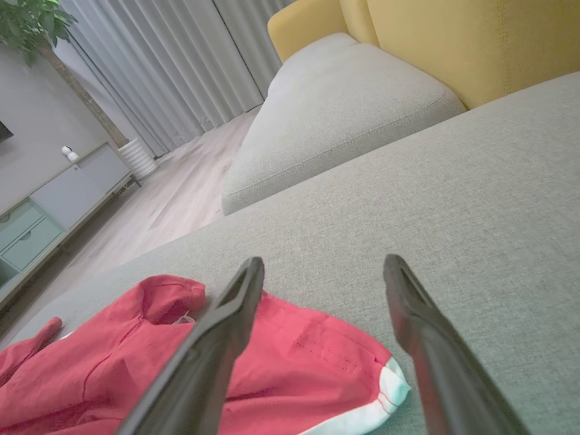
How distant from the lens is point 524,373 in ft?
0.414

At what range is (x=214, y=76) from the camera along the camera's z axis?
11.815ft

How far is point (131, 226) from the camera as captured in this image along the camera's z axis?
2.145m

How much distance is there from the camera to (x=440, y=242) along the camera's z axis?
0.210 metres

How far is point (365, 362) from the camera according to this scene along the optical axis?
157 mm

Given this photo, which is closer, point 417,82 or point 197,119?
point 417,82

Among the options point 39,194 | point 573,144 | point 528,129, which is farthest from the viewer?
point 39,194

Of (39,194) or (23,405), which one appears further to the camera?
(39,194)

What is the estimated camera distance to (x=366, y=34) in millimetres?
1468

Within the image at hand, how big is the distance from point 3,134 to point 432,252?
10.576 feet

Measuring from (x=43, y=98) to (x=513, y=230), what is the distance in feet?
12.461

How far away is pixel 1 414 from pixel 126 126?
162.70 inches

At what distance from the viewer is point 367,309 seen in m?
0.196

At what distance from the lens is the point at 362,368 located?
15.6 centimetres

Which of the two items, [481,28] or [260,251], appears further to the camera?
[481,28]

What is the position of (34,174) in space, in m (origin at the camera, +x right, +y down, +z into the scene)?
(-2.081, -0.343, 2.605)

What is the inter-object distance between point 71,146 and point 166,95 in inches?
47.64

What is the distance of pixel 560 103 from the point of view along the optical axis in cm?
28.7

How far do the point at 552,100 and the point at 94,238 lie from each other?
9.083 ft

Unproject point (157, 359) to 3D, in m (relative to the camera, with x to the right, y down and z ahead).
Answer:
(-0.089, 0.095, 0.201)

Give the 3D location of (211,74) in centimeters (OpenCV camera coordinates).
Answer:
(-88.1, -161.7, 358.7)

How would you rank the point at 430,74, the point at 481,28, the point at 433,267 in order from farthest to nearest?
the point at 430,74, the point at 481,28, the point at 433,267

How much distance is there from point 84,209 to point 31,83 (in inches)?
55.54
